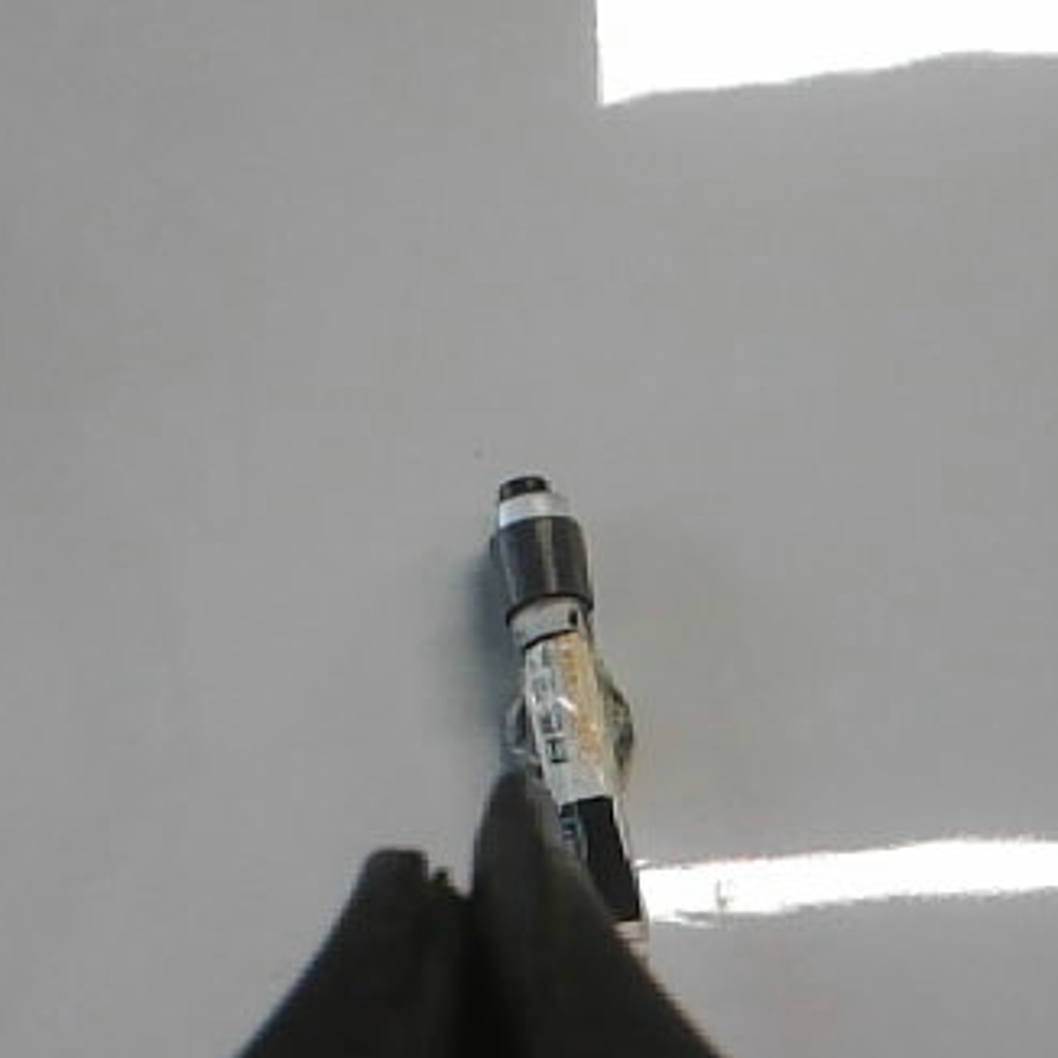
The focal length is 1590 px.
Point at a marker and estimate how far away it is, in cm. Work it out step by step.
Location: (572, 722)
Edge pixels: (509, 721), (629, 708)
Size in the image = √((629 − 509)² + (721 − 708)²) = 121 px
True size ≈ 2.9 cm
Distance from the camera = focal length × true size / size in the image = 1590 × 2.9 / 121 = 38.1 cm
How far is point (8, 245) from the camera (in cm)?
43.3
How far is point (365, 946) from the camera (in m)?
0.10
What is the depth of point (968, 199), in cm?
42.3
